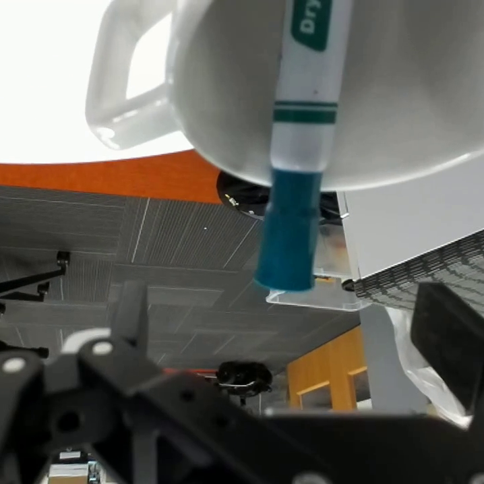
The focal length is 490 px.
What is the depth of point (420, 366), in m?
1.914
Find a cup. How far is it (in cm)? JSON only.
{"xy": [425, 100], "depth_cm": 13.2}
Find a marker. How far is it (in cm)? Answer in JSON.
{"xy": [305, 144], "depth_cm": 12.7}
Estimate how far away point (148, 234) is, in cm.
209.2
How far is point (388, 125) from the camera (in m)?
0.137
